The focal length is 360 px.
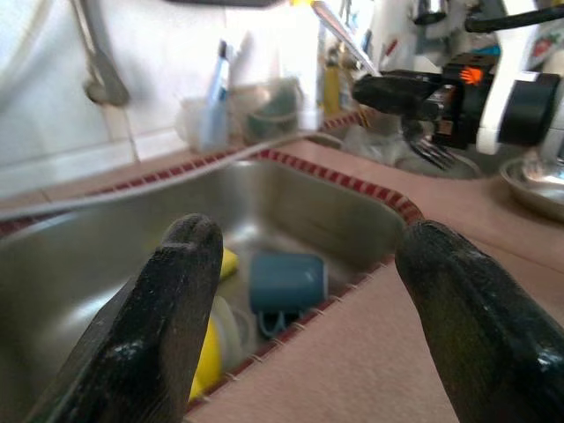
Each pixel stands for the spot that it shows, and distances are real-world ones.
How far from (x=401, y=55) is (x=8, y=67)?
2.416ft

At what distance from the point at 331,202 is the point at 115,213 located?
0.281 meters

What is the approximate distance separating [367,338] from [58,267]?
0.370 metres

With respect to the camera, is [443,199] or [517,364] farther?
[443,199]

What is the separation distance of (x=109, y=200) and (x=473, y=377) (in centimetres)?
44.8

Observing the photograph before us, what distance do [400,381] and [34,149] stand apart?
1.571 ft

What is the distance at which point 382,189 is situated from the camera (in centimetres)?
42.9

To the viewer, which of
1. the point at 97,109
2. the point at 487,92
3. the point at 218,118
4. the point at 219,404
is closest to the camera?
the point at 219,404

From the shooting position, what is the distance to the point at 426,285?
0.086m

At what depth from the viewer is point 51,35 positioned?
412 mm

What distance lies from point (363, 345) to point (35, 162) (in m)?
0.450

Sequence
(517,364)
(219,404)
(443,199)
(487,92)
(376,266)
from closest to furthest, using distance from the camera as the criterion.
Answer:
(517,364)
(219,404)
(487,92)
(376,266)
(443,199)

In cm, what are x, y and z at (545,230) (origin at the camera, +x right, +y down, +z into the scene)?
(24.6, 2.0, 33.5)

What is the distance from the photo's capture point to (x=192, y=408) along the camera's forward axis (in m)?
0.195

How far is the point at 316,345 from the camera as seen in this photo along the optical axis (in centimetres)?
22.9

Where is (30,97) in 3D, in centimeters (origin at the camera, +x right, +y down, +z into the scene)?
(-30.3, -13.2, 41.9)

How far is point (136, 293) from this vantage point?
2.55 inches

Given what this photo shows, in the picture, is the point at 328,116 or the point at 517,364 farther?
the point at 328,116

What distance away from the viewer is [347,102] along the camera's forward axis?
762mm

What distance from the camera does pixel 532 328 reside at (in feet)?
0.194

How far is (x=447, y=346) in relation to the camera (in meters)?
0.077

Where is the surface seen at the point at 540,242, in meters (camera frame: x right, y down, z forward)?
(0.230, 0.031, 0.319)
